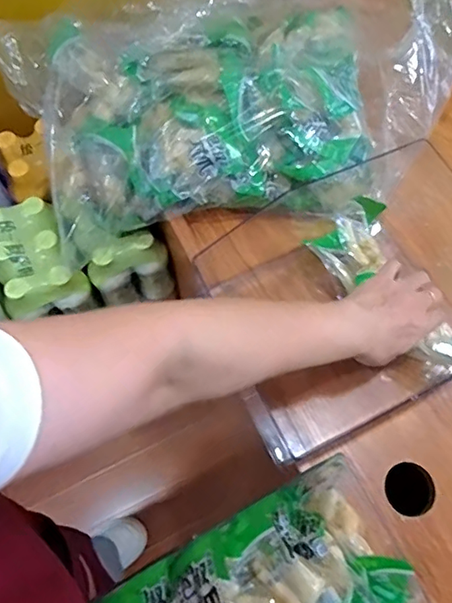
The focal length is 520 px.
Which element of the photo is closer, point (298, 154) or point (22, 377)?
point (22, 377)

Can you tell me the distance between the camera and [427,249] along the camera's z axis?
618mm

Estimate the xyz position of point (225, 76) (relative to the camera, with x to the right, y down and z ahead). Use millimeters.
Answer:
(-1, -256, 588)

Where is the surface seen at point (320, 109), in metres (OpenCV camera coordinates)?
(0.111, -0.226, 0.606)

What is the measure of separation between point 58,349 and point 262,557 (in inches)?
10.29

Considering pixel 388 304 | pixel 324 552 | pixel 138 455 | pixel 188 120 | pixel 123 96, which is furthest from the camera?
pixel 138 455

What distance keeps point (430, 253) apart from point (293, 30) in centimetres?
33.6

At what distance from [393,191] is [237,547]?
1.436ft

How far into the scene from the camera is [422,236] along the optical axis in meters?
0.621

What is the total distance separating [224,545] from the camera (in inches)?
16.06

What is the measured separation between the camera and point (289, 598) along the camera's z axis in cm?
39.9

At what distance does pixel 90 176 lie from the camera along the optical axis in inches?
25.97

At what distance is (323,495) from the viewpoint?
18.40 inches

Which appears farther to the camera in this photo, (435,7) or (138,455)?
(138,455)

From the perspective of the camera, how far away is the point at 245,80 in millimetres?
584

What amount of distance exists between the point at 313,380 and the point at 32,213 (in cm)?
45.0

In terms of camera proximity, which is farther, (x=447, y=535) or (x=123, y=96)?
(x=123, y=96)

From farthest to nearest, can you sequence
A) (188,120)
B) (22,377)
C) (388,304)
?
(188,120) > (388,304) > (22,377)

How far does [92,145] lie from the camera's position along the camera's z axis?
64.6cm

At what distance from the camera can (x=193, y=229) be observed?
25.37 inches

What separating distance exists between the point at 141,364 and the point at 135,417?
0.038m

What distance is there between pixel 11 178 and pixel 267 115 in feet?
1.312

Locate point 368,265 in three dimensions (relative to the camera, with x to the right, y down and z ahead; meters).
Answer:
(0.154, -0.039, 0.558)
